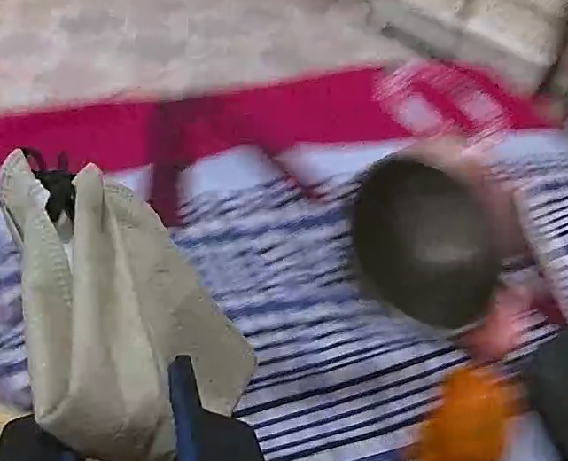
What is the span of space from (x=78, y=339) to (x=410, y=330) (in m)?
0.183

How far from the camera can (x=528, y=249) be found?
31.0cm

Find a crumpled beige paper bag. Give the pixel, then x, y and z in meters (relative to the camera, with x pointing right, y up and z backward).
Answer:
(114, 298), at (-0.030, -0.012, -0.096)

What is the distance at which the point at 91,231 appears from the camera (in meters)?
0.100

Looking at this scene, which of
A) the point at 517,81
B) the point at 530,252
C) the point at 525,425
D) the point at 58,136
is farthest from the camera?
the point at 517,81

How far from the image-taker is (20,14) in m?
1.668

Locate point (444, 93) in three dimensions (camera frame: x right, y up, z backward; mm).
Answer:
(122, 98, -384)

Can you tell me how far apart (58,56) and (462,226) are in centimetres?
152.4

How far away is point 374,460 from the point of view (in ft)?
0.645

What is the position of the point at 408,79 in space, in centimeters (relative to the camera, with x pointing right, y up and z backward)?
(9.5, 10.8, -38.6)

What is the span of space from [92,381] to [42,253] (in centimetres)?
2.9

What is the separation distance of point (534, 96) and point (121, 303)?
2.085 metres

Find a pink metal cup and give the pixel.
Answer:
(438, 258)

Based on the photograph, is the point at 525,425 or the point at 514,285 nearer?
the point at 525,425

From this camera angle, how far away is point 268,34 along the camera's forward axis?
71.95 inches

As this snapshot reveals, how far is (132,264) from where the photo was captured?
0.342 feet

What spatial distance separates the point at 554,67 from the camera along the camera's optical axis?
6.141ft

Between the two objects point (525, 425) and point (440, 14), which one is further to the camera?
point (440, 14)

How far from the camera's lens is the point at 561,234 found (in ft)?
1.070
